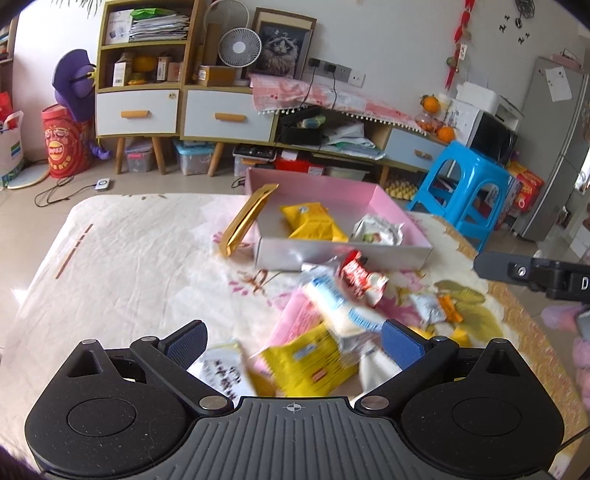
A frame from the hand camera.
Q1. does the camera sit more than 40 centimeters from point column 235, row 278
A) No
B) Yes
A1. A) No

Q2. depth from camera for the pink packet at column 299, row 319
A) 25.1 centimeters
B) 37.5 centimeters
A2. A) 25.1 centimeters

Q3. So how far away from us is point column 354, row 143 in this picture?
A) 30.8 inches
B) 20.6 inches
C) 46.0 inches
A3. C) 46.0 inches

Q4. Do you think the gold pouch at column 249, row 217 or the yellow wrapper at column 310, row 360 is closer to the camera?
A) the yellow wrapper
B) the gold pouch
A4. A) the yellow wrapper

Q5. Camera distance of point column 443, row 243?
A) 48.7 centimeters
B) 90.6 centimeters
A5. A) 48.7 centimeters

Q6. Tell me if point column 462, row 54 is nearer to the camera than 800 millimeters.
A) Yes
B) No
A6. B) No

